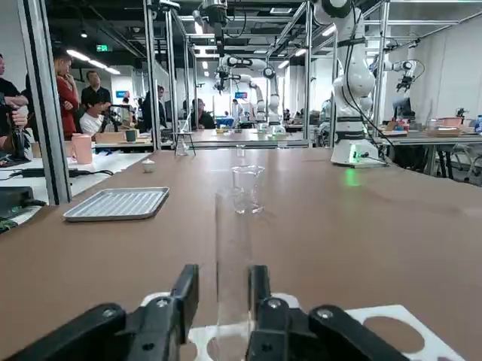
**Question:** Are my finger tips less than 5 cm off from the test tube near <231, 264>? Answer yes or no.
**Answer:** Yes.

